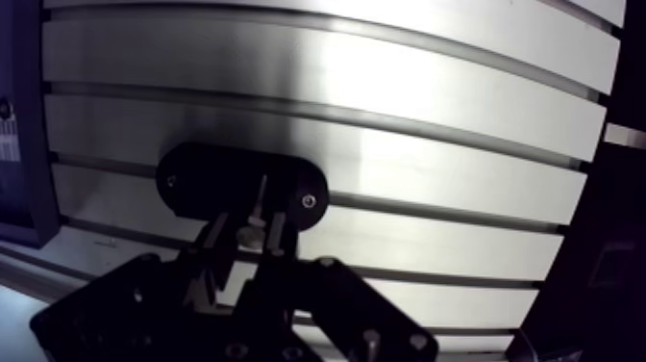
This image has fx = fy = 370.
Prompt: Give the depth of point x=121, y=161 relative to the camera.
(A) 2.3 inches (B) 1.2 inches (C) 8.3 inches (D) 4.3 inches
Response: C

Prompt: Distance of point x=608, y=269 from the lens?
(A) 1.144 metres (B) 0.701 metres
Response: A

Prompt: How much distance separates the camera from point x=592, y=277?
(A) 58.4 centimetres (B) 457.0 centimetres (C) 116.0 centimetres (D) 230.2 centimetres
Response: C

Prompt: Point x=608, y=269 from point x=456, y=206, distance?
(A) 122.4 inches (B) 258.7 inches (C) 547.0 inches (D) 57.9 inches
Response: D

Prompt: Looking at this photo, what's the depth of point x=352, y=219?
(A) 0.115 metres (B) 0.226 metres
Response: B

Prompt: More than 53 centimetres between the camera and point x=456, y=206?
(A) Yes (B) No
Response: B

